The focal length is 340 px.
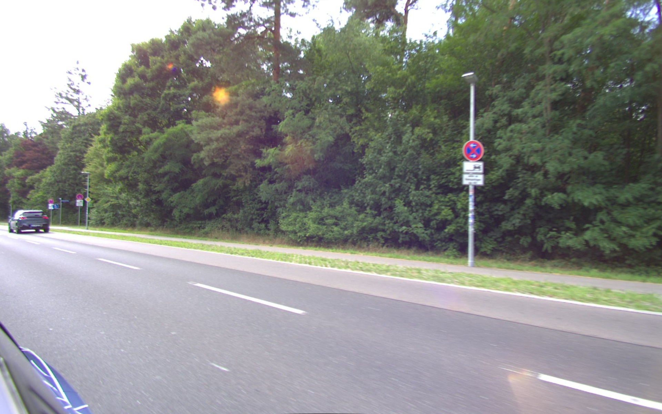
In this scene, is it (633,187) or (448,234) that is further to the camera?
(448,234)

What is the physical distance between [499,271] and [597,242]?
362 centimetres

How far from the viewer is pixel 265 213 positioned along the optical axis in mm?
20247

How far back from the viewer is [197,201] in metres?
23.2

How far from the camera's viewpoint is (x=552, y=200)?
1046 centimetres

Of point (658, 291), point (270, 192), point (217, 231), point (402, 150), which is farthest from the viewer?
point (217, 231)

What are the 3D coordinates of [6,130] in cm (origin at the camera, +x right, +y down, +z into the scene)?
(-6580, -1511, 7085)

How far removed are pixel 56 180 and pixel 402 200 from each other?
4861cm

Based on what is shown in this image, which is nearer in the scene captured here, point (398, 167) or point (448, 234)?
point (448, 234)

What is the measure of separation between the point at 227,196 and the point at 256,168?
3224 millimetres

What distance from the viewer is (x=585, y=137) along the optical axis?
10.6m

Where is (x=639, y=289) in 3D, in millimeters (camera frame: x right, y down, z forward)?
(6069, 1564, 6653)

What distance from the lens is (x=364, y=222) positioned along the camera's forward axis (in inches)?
586

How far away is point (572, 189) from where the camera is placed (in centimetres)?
1221

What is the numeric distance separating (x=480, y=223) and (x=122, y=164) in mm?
25341

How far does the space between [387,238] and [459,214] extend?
121 inches

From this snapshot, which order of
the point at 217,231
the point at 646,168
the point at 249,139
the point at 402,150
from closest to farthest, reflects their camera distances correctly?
the point at 646,168
the point at 402,150
the point at 249,139
the point at 217,231

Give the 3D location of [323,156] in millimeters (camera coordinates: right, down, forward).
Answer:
(-107, -2260, 16359)

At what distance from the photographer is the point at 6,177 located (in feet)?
194

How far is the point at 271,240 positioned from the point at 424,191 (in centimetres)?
929

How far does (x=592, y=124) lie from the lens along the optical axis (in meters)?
10.3

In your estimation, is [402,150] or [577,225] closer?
[577,225]

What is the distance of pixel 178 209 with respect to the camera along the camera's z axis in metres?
24.7
